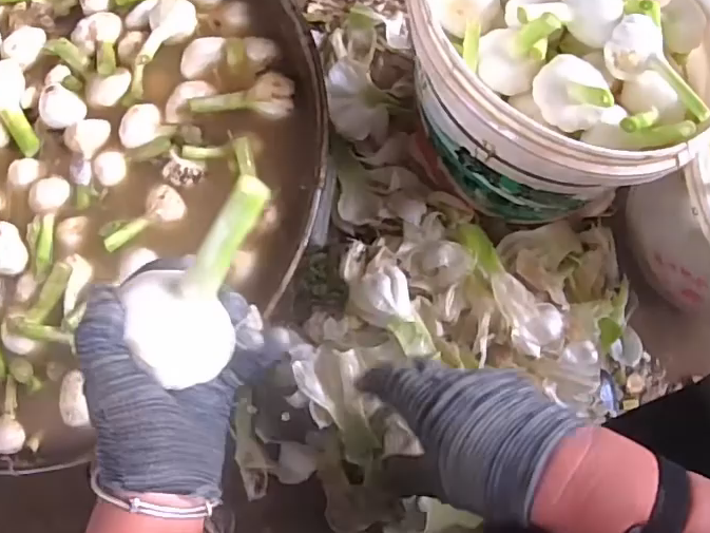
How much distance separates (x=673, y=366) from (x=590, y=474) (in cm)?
49.3

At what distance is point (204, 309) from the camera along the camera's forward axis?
33.0 cm

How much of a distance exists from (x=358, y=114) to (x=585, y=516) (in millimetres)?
536

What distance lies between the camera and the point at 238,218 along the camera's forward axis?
304 millimetres

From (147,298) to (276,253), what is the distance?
0.255m

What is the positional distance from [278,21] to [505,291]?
0.342 metres

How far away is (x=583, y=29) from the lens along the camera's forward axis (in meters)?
0.495

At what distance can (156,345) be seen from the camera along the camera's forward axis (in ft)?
1.048

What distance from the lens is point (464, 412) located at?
13.64 inches

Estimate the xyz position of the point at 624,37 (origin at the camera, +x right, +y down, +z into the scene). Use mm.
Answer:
(216, -186, 465)

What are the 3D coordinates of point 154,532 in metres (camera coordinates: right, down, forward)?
(-0.102, 0.136, 0.302)

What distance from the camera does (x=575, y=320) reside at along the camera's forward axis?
678mm

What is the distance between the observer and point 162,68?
617 mm

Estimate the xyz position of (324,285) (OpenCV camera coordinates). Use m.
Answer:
(-0.033, 0.020, 0.705)

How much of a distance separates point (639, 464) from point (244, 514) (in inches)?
19.93

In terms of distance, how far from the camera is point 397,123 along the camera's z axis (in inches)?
29.22

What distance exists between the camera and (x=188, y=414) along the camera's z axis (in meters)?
0.333
